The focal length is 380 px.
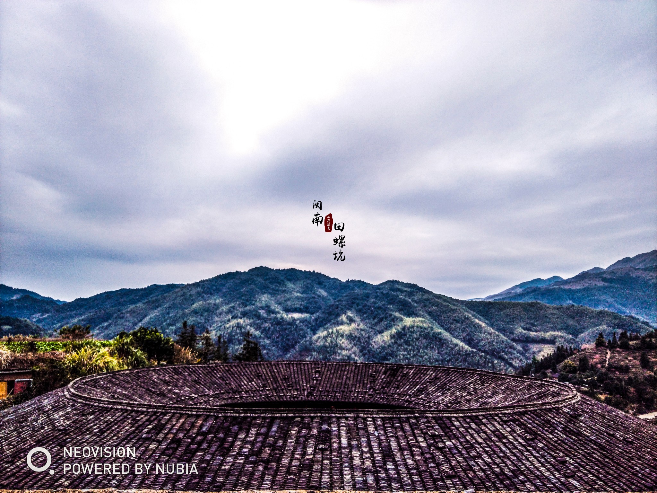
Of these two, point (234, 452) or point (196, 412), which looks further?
point (196, 412)

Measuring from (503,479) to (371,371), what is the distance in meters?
13.2

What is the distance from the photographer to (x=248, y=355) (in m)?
56.6

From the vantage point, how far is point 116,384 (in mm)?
16769

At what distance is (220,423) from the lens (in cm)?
1058

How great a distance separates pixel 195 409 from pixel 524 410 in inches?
407

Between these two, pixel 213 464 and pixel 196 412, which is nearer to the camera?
pixel 213 464

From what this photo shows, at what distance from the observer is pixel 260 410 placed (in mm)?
11059

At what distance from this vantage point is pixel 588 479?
895 cm

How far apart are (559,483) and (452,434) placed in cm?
263

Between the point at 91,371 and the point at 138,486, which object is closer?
the point at 138,486

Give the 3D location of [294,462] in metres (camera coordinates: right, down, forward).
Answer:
(-0.82, 5.16, 8.92)

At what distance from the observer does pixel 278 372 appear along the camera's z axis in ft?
72.1

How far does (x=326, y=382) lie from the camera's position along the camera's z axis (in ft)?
68.1

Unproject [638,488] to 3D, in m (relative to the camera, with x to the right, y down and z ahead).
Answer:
(7.25, 5.66, 8.76)

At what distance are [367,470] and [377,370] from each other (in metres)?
13.4

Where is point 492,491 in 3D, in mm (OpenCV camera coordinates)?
(3041, 4557, 6942)

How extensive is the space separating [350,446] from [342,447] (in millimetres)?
193

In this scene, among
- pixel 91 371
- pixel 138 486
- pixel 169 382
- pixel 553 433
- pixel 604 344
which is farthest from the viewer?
pixel 604 344

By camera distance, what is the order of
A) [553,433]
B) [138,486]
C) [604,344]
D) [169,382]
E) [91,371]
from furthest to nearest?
1. [604,344]
2. [91,371]
3. [169,382]
4. [553,433]
5. [138,486]

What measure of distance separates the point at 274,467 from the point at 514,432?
693 centimetres

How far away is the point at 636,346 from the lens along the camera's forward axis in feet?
175

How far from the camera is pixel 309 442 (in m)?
9.70
